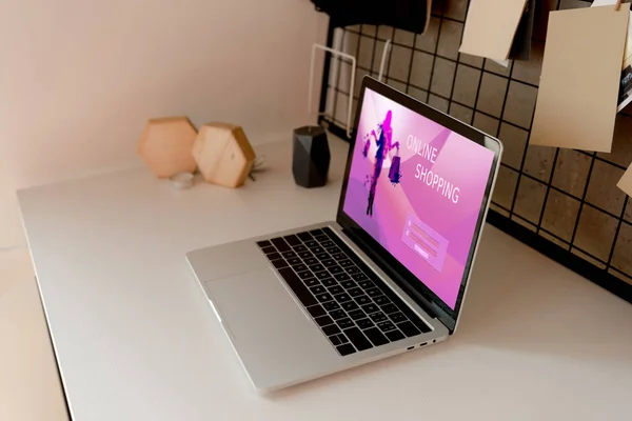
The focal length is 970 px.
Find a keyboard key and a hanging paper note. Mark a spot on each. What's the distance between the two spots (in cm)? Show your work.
Keyboard key: pixel (298, 287), depth: about 106.6 cm
Hanging paper note: pixel (580, 78), depth: about 104.6 cm
Gap in the image plane: about 37.9 cm
Depth gap = 106.6 - 104.6 = 2.0 cm
Total distance = sqrt(gap in the image plane^2 + depth gap^2) = sqrt(37.9^2 + 2.0^2) = 38.0 cm
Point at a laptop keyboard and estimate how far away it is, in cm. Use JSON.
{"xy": [341, 291], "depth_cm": 106.3}
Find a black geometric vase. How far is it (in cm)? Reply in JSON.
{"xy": [310, 157], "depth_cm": 130.8}
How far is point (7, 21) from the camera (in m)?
1.220
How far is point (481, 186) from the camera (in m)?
0.967
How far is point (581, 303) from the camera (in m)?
1.090
